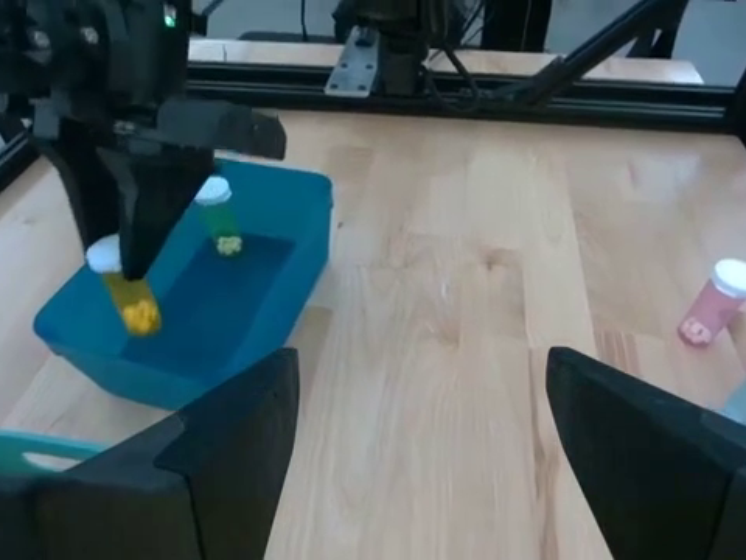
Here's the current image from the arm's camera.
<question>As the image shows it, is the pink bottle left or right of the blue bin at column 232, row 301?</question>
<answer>right</answer>
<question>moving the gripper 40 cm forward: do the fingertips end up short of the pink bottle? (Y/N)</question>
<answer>N</answer>
